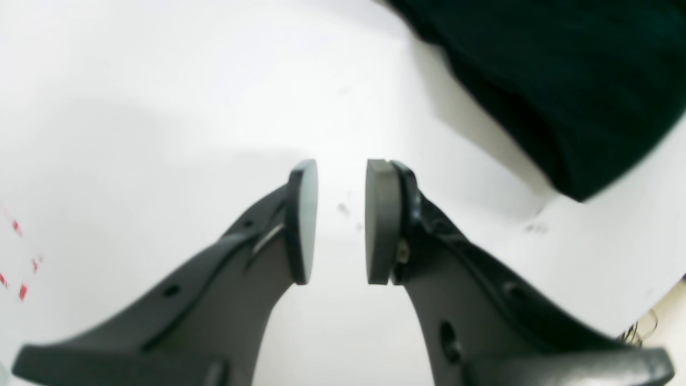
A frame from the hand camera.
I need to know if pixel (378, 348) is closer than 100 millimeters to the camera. no
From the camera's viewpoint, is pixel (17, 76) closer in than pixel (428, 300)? no
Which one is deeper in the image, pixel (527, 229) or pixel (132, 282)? pixel (132, 282)
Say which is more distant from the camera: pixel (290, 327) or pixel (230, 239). pixel (290, 327)
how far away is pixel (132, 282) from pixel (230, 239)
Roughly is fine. 226 millimeters
